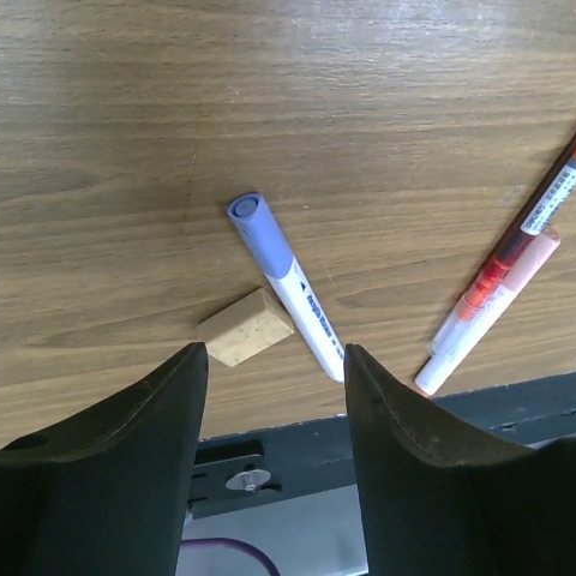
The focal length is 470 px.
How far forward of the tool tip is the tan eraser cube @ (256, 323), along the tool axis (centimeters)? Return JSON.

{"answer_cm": 2.6}

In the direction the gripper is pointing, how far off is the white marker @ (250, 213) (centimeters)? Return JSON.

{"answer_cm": 3.1}

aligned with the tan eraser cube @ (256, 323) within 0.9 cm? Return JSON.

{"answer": false}

